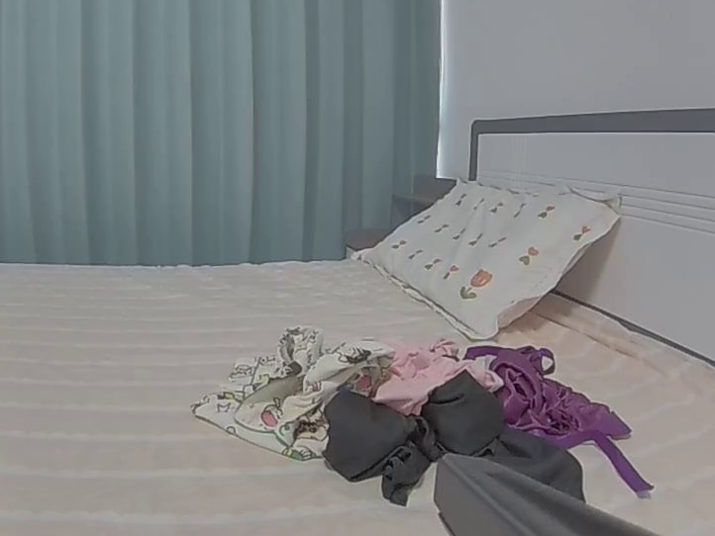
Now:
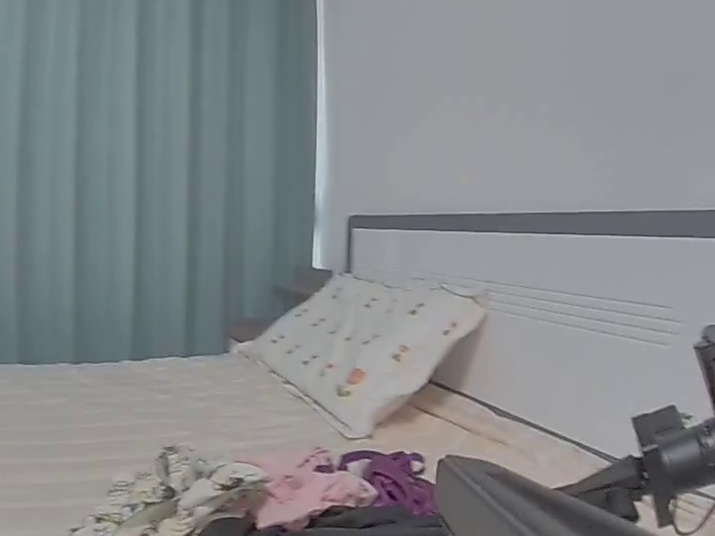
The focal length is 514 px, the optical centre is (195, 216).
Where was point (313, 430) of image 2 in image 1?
[436, 330]
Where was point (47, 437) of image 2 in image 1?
[169, 328]
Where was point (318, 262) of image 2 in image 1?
[441, 172]
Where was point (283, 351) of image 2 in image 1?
[405, 256]
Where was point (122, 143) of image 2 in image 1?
[237, 50]
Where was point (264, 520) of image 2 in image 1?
[387, 396]
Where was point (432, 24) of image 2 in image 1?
out of view
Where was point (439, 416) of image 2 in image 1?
[566, 326]
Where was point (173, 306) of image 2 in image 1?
[291, 214]
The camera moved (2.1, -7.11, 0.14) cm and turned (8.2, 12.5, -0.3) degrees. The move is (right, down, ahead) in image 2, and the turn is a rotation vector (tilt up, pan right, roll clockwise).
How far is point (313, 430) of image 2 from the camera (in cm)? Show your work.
Same point in image 1: (436, 330)
Lens distortion: too large to triangulate
Depth ≈ 100.7 cm
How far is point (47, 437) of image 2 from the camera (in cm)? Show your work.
Same point in image 1: (169, 328)
Lens distortion: too large to triangulate
Depth ≈ 95.3 cm
